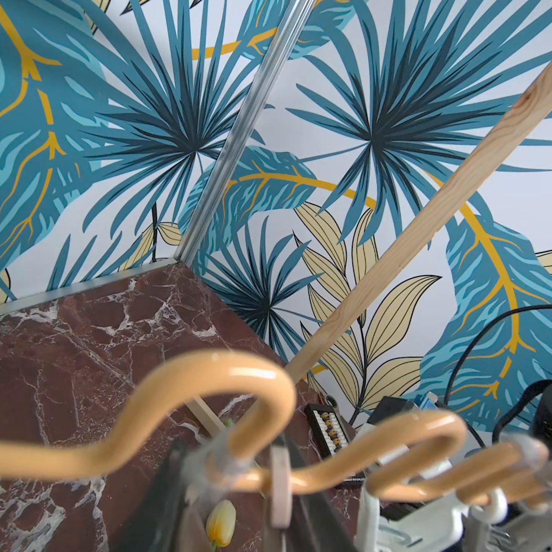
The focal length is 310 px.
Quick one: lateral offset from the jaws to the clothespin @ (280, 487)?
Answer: Right by 0.012 m.
